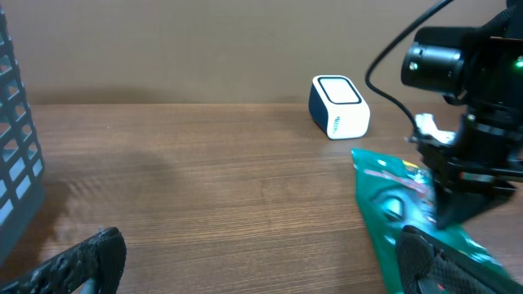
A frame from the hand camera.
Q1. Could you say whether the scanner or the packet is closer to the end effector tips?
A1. packet

